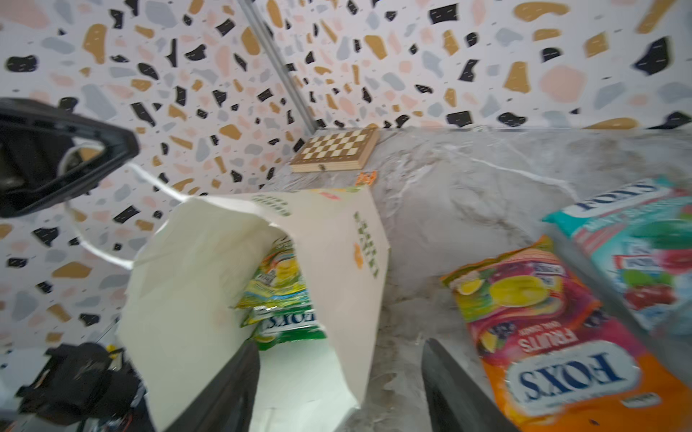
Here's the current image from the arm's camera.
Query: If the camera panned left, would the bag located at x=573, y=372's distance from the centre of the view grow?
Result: yes
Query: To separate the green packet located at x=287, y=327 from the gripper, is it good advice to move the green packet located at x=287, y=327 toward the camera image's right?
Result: no
